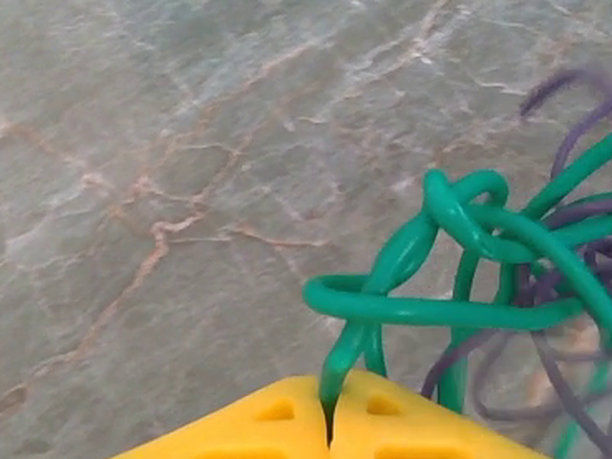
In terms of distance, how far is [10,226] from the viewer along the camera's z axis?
7.49 inches

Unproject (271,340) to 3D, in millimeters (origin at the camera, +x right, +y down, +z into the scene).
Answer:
(-9, 28, 167)

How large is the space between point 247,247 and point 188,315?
0.92 inches

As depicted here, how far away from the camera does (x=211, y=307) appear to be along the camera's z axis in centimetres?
17.2

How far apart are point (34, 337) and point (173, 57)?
89 mm

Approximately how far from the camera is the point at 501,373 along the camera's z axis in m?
0.15

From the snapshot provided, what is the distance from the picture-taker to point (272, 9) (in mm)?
191

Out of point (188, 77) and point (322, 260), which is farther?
point (188, 77)

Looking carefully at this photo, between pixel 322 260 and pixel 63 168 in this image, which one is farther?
pixel 63 168

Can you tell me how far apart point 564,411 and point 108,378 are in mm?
112

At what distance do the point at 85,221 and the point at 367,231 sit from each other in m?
0.08

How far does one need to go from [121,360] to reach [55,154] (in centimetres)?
6.5

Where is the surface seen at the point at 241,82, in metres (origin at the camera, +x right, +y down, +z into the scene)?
(-0.019, -0.043, 0.187)

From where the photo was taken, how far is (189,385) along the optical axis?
6.62 inches

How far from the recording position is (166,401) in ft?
0.55

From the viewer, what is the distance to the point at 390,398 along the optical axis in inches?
3.40

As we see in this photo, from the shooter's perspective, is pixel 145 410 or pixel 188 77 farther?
pixel 188 77

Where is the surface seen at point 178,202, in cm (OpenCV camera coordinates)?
(-3.5, -0.8, 18.2)

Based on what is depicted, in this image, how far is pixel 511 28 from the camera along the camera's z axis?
0.17m

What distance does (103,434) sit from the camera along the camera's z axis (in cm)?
16.9

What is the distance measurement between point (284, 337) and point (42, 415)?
0.07m
